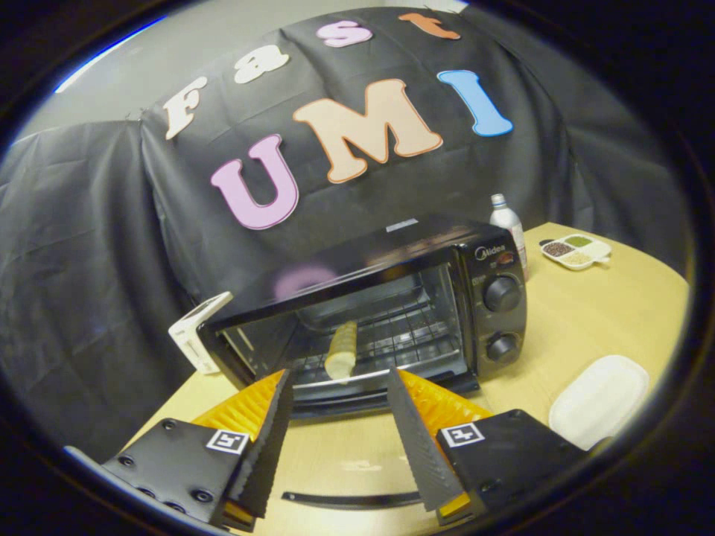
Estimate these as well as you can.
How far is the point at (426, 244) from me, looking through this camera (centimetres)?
I'd estimate 22.5cm.

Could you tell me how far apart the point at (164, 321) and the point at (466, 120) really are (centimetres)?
My estimate is 133.0cm.

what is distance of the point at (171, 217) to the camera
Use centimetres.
Roughly 76.5cm from the viewpoint.

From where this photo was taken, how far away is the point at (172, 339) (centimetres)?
It's 71.5cm away.

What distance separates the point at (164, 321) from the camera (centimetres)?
70.9cm from the camera.

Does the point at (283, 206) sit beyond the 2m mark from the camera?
no

